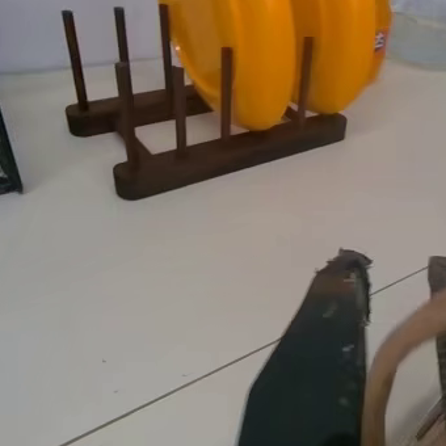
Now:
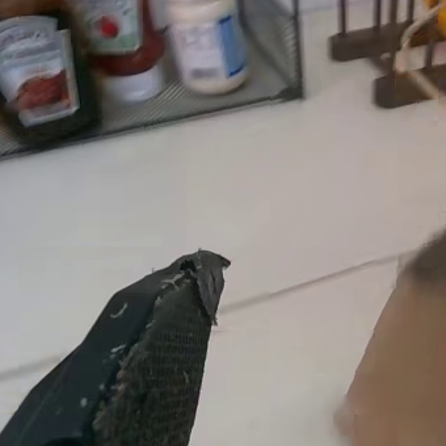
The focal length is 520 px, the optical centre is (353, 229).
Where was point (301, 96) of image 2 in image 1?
[18, 188]
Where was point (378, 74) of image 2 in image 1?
[123, 156]
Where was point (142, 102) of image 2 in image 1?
out of view
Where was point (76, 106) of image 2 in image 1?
out of view
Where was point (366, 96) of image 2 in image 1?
[108, 184]
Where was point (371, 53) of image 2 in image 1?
[121, 126]
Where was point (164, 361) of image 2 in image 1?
on the gripper
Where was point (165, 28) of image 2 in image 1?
out of view
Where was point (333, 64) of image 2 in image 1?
[72, 141]
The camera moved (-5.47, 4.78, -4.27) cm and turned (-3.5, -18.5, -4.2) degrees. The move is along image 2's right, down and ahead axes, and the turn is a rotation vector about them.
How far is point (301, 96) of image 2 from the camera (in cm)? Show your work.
Match in image 1: (18, 188)
Lens distortion: too large to triangulate
Depth by eye ≈ 43.1 cm
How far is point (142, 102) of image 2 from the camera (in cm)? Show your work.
Match in image 1: out of view, so can't triangulate
Depth by eye ≈ 42.5 cm
